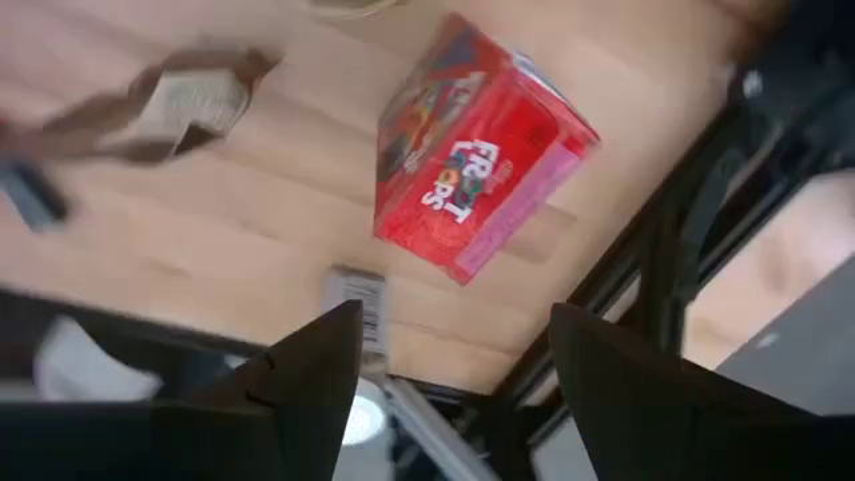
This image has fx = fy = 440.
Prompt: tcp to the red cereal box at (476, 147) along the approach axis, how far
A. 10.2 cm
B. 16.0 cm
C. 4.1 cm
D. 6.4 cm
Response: C

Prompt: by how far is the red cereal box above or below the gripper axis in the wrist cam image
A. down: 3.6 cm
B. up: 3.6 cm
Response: B

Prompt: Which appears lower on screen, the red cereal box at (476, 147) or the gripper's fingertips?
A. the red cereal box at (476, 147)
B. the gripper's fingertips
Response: B

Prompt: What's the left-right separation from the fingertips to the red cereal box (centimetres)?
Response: Right: 0.5 cm.

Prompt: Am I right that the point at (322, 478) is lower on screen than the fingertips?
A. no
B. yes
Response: B

